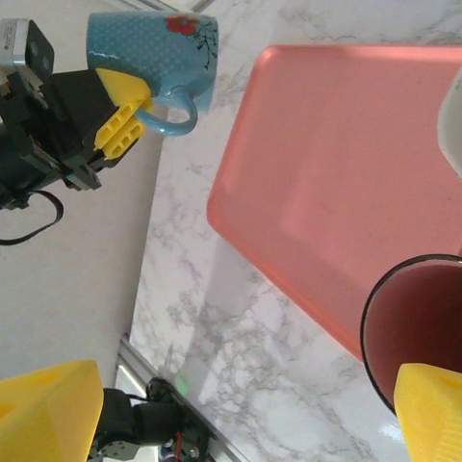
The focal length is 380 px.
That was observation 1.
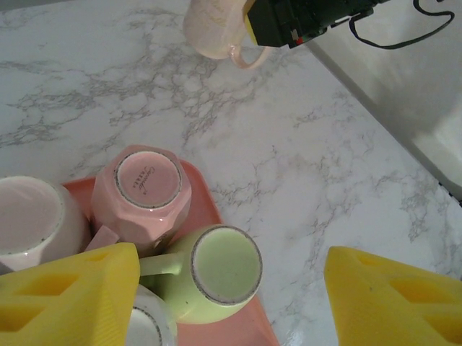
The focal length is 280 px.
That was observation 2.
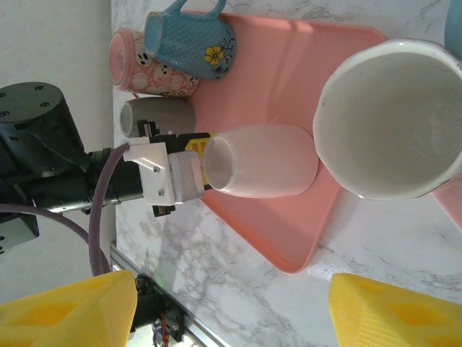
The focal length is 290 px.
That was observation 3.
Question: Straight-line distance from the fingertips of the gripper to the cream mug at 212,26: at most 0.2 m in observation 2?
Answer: nope

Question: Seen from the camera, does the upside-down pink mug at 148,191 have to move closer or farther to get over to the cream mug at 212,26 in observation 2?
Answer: farther

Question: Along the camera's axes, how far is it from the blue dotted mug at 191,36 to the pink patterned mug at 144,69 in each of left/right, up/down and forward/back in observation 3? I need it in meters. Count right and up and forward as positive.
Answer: (-0.071, -0.023, 0.047)

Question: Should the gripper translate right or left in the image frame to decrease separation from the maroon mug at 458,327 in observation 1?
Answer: right

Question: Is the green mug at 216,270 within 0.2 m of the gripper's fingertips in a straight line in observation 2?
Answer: yep

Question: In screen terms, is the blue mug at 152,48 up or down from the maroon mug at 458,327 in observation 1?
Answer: up

